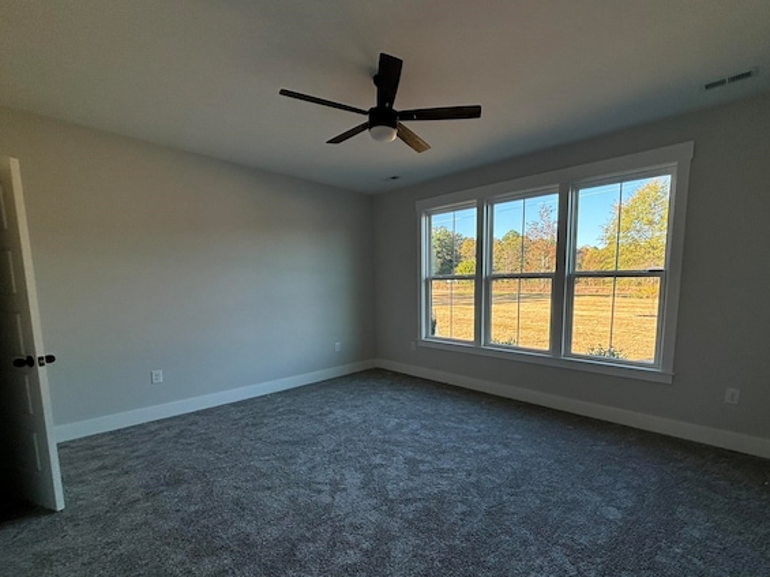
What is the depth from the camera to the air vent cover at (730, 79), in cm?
232.7
